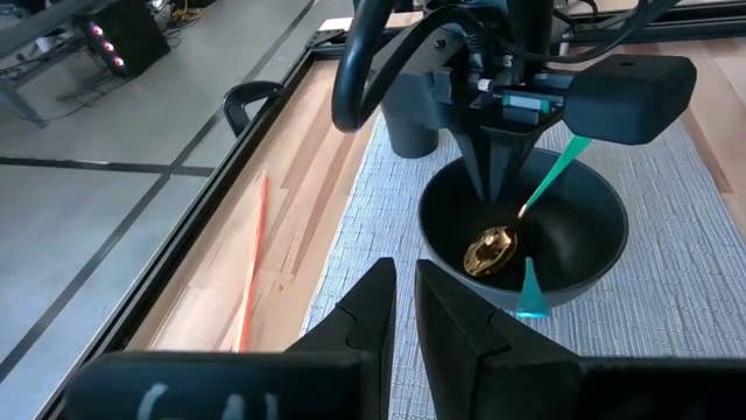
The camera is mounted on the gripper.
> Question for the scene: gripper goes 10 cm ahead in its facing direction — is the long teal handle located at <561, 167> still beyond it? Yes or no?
Yes
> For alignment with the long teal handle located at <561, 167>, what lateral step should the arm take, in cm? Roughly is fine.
Right: 15 cm
